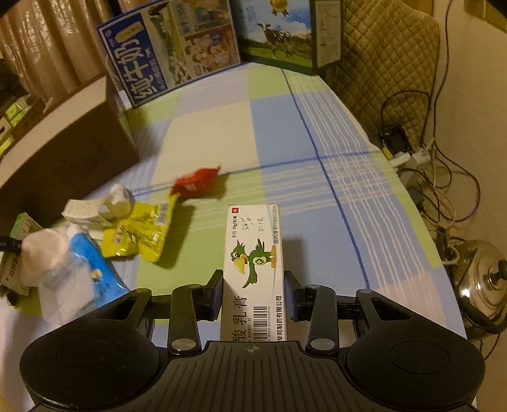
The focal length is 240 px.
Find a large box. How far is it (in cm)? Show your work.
Pixel: (252, 295)
Edge pixels: (223, 273), (283, 273)
Span in the image = 283 - 223 = 60 px
Real span ≈ 3.4 cm
Depth = focal length · real span / span in the image = 240 · 3.4 / 60 = 13.6 cm
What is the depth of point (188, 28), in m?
0.361
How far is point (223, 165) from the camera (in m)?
0.298
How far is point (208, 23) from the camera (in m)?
0.370
